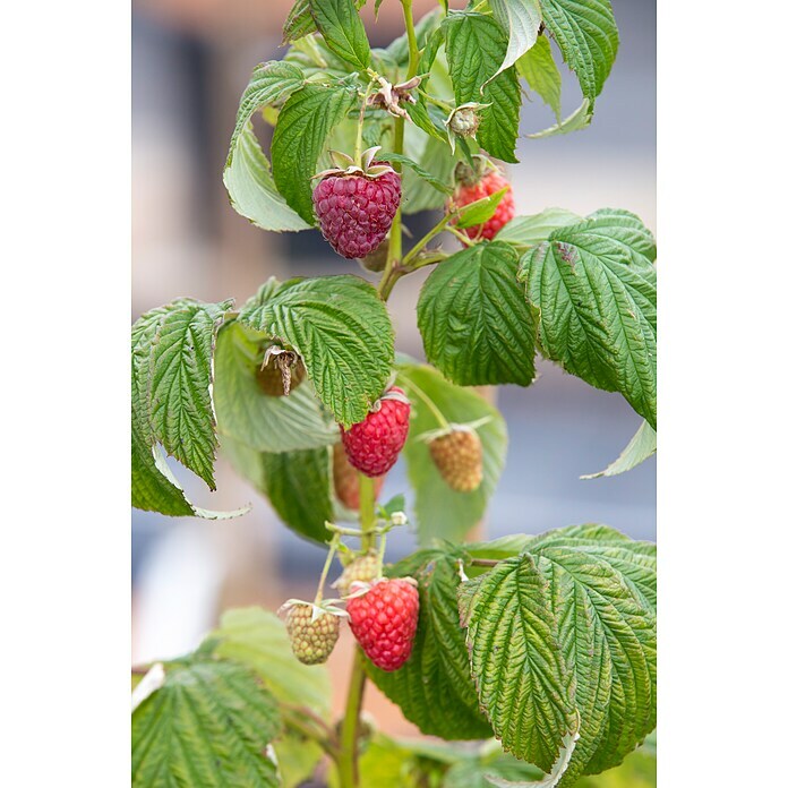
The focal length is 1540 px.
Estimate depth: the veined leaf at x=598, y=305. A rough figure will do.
15 inches
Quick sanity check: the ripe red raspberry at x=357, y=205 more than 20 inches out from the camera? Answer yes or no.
no
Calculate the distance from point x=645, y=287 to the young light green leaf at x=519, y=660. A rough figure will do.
4 inches
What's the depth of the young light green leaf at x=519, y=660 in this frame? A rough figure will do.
14 inches
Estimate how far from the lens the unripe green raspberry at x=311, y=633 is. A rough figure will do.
15 inches
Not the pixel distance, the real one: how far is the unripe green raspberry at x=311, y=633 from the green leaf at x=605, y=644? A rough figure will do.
3 inches
